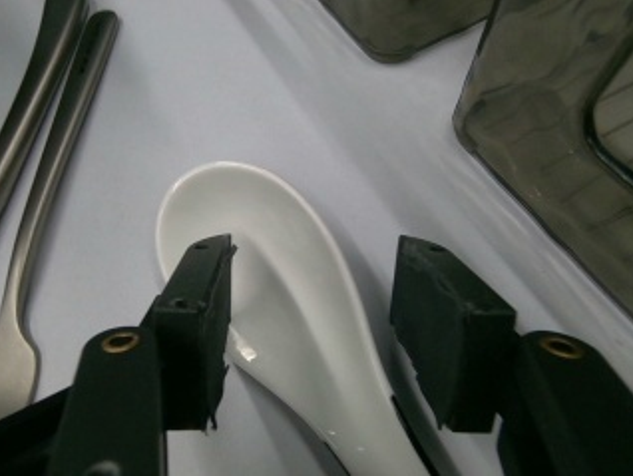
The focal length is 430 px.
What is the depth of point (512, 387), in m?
0.063
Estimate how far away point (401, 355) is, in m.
0.104
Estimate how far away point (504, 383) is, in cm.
6.6
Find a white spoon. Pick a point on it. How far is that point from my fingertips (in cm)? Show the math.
Where the fingertips would meet: pixel (304, 262), depth ≈ 11.2 cm
White spoon: pixel (287, 287), depth ≈ 11.6 cm
Ahead = object depth - fingertip depth = 11.6 - 11.2 = 0.4 cm
Right of the fingertips ≈ -0.4 cm
Down from the fingertips ≈ 0.7 cm
Total distance = sqrt(ahead^2 + right^2 + down^2) = sqrt(0.4^2 + (-0.4)^2 + 0.7^2) = 0.9 cm
